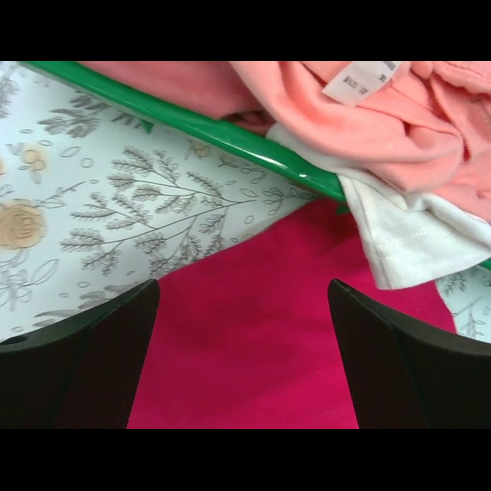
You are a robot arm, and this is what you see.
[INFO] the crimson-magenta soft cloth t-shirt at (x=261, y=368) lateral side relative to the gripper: Right
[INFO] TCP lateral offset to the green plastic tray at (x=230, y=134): Left: 5 mm
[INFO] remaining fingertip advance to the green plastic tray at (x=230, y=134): 38 mm
